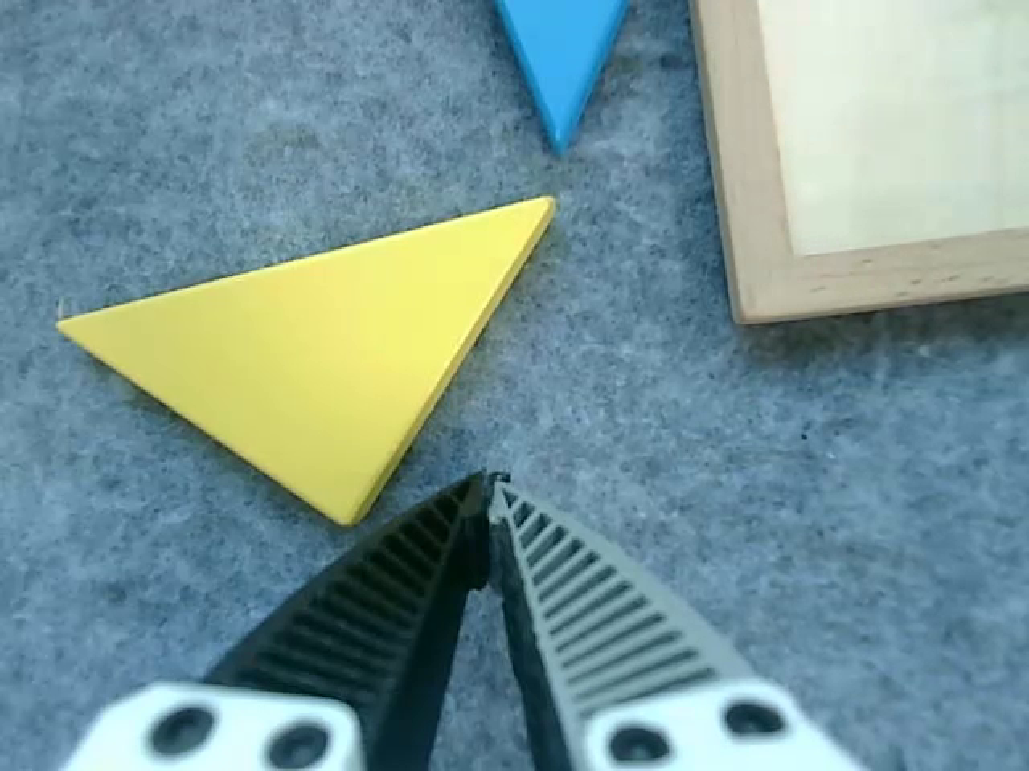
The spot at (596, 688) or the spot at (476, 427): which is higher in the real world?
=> The spot at (596, 688)
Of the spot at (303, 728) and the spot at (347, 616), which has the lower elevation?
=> The spot at (347, 616)
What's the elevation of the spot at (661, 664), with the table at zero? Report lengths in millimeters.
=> 45 mm
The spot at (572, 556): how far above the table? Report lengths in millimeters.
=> 26 mm
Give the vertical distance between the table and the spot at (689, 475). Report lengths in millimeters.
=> 0 mm
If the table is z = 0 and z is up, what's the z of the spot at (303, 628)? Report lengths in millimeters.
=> 43 mm
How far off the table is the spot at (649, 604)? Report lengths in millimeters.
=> 36 mm
